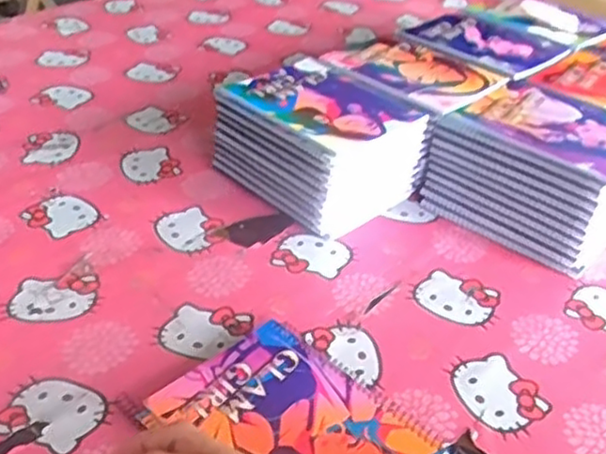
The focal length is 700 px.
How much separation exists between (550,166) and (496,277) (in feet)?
0.43

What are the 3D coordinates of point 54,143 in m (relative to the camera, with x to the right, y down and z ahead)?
(-0.338, -0.113, 0.944)

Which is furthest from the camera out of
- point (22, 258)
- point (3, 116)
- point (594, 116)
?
point (3, 116)

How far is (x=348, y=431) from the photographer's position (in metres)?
0.56

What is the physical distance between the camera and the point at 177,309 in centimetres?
69.2

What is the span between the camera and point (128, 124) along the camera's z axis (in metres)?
1.01

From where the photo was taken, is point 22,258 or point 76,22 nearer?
point 22,258

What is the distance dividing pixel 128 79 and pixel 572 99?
68.0cm

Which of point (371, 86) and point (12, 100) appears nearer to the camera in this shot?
point (371, 86)

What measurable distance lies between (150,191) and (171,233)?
95mm

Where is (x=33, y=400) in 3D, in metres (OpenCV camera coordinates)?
(-0.229, 0.147, 0.589)

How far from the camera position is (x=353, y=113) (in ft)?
2.71

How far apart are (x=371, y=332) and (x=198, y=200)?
0.29 m

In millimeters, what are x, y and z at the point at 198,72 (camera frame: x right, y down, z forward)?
(-174, -258, 1164)

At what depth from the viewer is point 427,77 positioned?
2.934 ft

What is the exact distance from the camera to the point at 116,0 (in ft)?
4.70

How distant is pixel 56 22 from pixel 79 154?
1.733ft

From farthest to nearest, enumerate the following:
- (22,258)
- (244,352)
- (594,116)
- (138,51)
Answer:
(138,51) → (594,116) → (22,258) → (244,352)

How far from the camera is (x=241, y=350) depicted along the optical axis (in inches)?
24.71

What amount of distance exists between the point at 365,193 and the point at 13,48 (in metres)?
0.76

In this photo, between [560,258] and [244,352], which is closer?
[244,352]

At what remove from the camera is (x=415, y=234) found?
2.727 feet

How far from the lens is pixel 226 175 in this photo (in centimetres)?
88.0
